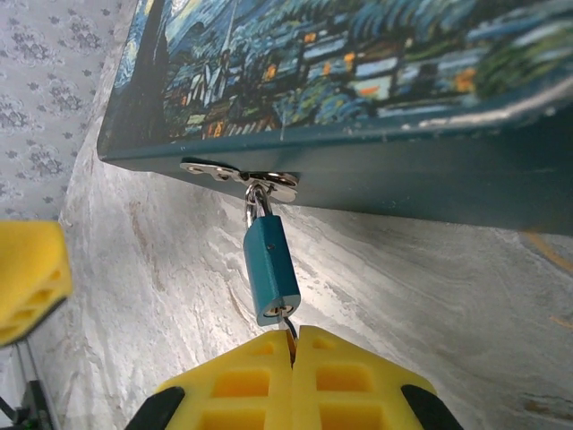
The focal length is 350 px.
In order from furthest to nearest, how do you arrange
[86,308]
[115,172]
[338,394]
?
1. [115,172]
2. [86,308]
3. [338,394]

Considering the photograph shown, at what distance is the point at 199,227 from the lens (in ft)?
0.733

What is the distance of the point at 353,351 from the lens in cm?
7.7

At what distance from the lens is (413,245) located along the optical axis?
4.62 inches

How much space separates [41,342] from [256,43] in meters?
0.531

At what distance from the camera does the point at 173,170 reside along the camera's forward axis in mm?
121

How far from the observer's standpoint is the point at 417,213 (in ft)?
0.349

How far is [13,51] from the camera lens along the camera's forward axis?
0.545 metres

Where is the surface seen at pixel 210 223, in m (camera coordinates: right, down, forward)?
(-0.047, 0.005, 0.215)

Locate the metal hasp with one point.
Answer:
[240, 175]

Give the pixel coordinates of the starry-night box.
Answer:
[358, 81]

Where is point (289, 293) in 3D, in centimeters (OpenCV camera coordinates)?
(0.0, 2.0, 8.9)

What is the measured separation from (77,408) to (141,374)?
0.130 m

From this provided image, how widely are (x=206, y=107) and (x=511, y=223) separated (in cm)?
8.3

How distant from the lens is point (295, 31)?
0.067m

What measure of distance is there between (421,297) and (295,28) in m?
0.087

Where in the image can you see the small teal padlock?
(271, 269)

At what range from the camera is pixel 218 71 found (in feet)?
0.284

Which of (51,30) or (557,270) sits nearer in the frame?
(557,270)

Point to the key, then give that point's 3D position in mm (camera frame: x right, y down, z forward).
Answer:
(288, 328), at (0, 29, 91)

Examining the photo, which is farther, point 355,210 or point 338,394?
point 355,210
